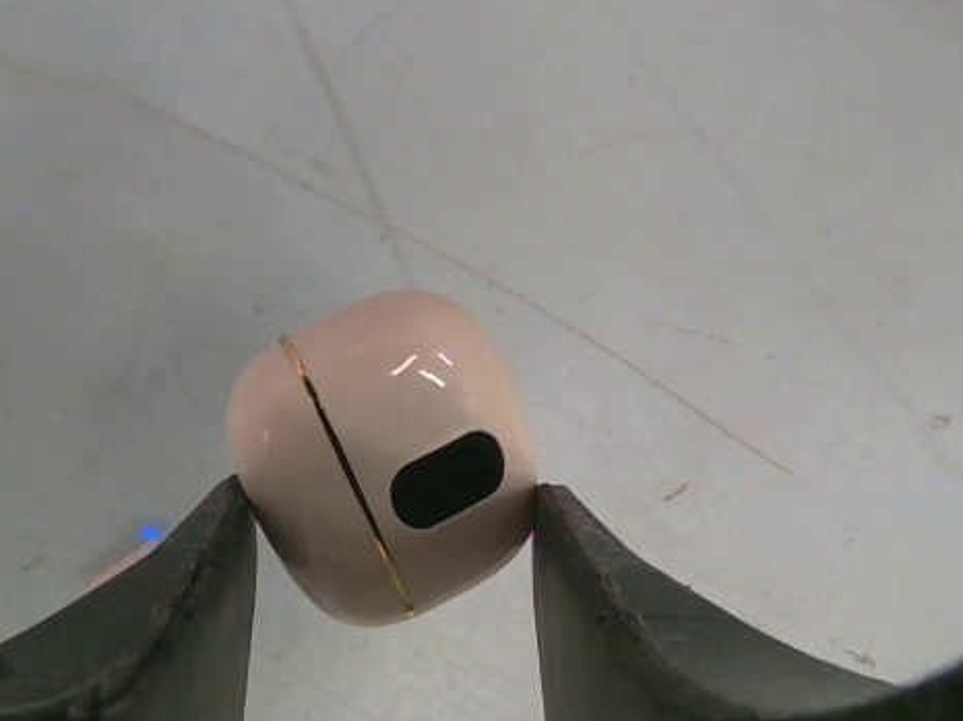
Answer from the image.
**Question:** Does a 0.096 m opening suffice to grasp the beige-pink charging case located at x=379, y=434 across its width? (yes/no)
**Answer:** Yes.

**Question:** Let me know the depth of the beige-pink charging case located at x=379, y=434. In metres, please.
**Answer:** 0.128 m.

